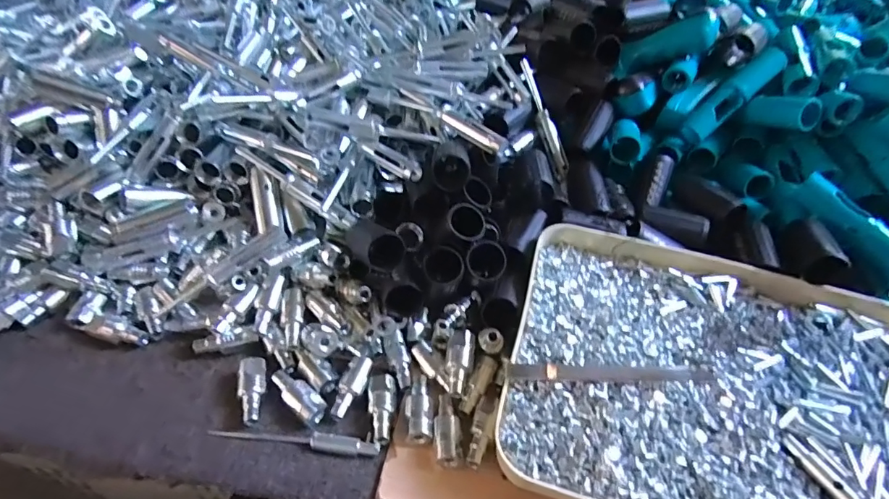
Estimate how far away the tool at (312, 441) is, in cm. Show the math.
Edge pixels: (209, 430), (376, 455)
Physical size across the view: about 12.6 cm
Size in pixels = sqrt((376 - 209)^2 + (455 - 430)^2) = 169 px
Focal length: about 480 px
Depth = focal length * physical size / size in pixels = 480 * 12.6 / 169 = 35.8 cm
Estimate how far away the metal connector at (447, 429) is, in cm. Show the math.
Edge pixels: (447, 393), (447, 467)
Physical size across the view: about 5.5 cm
Size in pixels = 467 - 393 = 74 px
Depth = focal length * physical size / size in pixels = 480 * 5.5 / 74 = 35.7 cm
